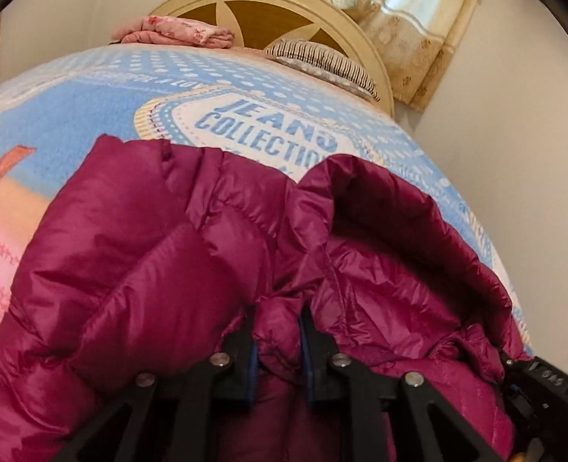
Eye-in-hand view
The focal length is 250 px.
[request] What distance is the striped pillow seen at (321, 64) from the camera at?
[reply] Somewhere near 976 mm.
[request] whats closer to the camera point (184, 221) or point (169, 274)
[reply] Looks like point (169, 274).
[request] Relative to the camera, is point (445, 323) farther off than point (169, 388)? Answer yes or no.
[reply] Yes
[request] Which one's nearer, point (423, 262) or point (108, 212)?
[reply] Closer: point (108, 212)
[request] What is the distance between the camera and point (164, 272)?
[reply] That's 84 mm.
[request] How far is it from point (108, 212) over to the striped pillow seen at (321, 64)?
[reply] It's about 1233 mm.
